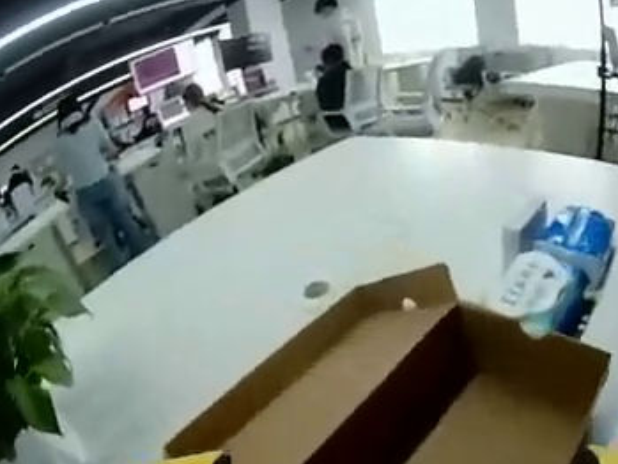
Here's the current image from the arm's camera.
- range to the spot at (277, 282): 61.0 cm
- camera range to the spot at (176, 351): 53.2 cm
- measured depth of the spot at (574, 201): 57.7 cm
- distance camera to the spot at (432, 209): 67.8 cm
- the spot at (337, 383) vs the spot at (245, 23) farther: The spot at (245, 23)
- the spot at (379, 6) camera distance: 512.9 cm
